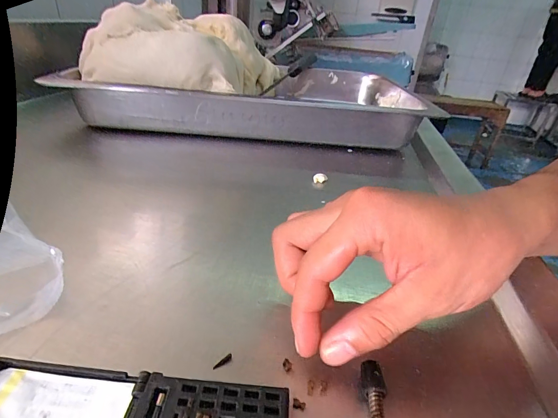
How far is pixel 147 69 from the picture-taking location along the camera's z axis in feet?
1.274

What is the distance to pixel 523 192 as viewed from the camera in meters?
0.182

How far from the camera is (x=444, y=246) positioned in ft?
0.481

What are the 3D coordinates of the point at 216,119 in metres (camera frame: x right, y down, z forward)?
(-0.084, -0.120, 0.441)

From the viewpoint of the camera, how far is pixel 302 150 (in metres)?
0.458

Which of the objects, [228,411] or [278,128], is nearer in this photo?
[228,411]

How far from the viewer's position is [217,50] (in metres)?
0.409

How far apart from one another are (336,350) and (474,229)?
8.6cm

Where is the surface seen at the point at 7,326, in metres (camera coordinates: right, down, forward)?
(-0.145, 0.063, 0.177)

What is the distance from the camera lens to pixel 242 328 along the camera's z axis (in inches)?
7.68

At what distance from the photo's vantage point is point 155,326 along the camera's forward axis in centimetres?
18.7

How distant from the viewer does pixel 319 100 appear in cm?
70.5

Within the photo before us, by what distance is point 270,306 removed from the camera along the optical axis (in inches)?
8.18

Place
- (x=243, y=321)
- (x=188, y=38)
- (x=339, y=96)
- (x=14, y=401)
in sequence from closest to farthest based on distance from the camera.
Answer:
(x=14, y=401), (x=243, y=321), (x=188, y=38), (x=339, y=96)

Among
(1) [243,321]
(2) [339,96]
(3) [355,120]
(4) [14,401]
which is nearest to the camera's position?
(4) [14,401]

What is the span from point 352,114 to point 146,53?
0.262 meters

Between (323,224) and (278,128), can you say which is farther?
(278,128)

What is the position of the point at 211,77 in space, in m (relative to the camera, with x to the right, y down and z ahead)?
(-0.083, -0.162, 0.405)

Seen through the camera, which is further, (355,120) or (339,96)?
(339,96)

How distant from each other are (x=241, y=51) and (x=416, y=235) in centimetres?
48.8

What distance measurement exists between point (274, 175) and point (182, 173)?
0.139 metres

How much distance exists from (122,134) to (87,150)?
0.184 ft

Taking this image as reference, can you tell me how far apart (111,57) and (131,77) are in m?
0.032
